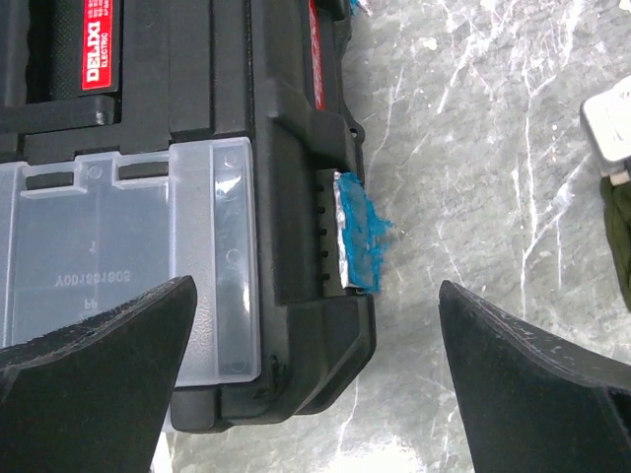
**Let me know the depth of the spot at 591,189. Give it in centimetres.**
35.5 cm

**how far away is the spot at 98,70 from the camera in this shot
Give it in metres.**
0.203 m

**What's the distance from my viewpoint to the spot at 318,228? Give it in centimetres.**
23.8 cm

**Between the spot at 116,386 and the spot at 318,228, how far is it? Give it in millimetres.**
153 mm

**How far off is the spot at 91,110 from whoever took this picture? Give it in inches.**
7.9 in

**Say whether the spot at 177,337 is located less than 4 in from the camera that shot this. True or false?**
false

